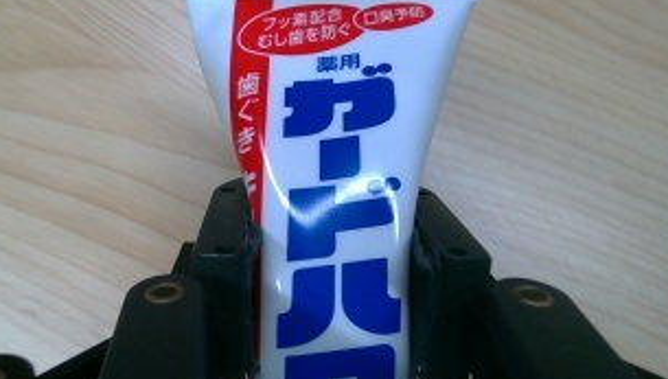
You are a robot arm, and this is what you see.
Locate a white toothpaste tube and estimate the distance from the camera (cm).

(334, 112), 8.4 cm

